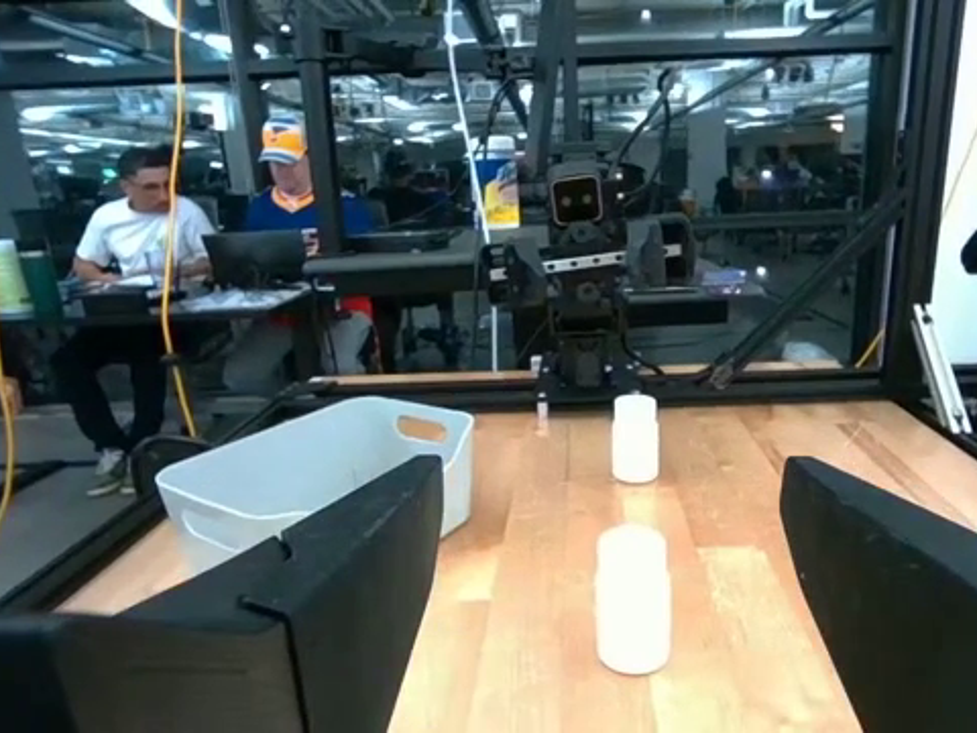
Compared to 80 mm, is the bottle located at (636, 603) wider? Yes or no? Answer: No.
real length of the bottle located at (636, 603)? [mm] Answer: 78
